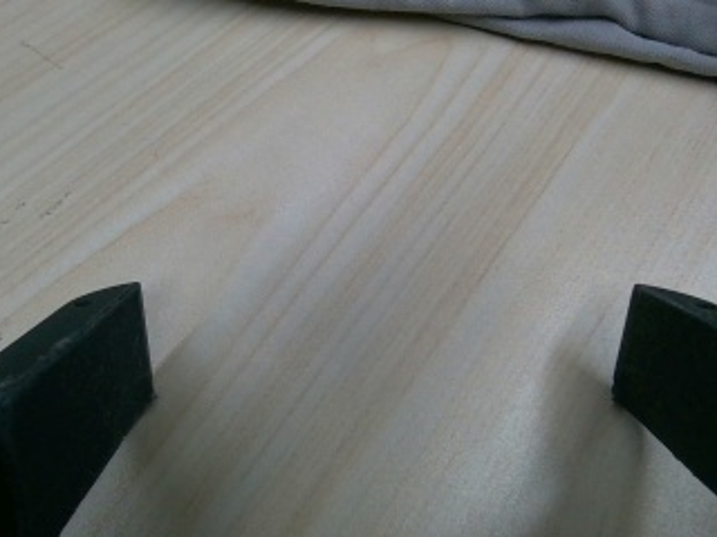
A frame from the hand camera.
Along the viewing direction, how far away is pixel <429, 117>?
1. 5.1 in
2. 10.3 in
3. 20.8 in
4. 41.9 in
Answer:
1
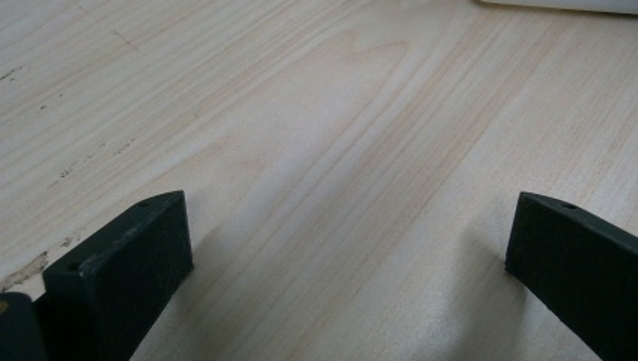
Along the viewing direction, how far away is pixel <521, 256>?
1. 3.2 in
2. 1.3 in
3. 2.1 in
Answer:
1
